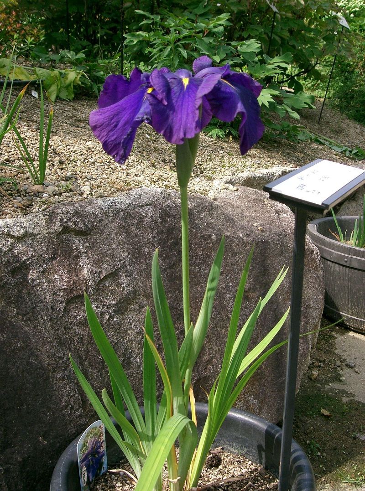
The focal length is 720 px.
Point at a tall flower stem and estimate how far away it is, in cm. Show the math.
Pixel: (183, 182)
Edges: (185, 139), (185, 335)
Apparent size = 335 - 139 = 196 px
Physical size: about 20.4 cm
Depth = focal length * physical size / apparent size = 720 * 20.4 / 196 = 74.9 cm
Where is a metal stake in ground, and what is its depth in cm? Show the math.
Pixel: (346, 26)
Edges: (318, 123), (344, 17)
Apparent size = sqrt((344 - 318)^2 + (123 - 17)^2) = 109 px
Physical size: about 34.4 cm
Depth = focal length * physical size / apparent size = 720 * 34.4 / 109 = 227.2 cm
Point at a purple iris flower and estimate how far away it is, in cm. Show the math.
Pixel: (175, 106)
Edges: (90, 115), (258, 95)
Apparent size = sqrt((258 - 90)^2 + (115 - 95)^2) = 169 px
Physical size: about 17.1 cm
Depth = focal length * physical size / apparent size = 720 * 17.1 / 169 = 72.9 cm
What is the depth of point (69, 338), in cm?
99.7
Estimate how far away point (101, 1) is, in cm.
230.7
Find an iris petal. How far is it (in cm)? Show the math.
Pixel: (121, 123)
Edges: (105, 150), (143, 87)
Apparent size = sqrt((143 - 105)^2 + (150 - 87)^2) = 74 px
Physical size: about 7.5 cm
Depth = focal length * physical size / apparent size = 720 * 7.5 / 74 = 73.0 cm
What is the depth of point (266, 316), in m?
1.178
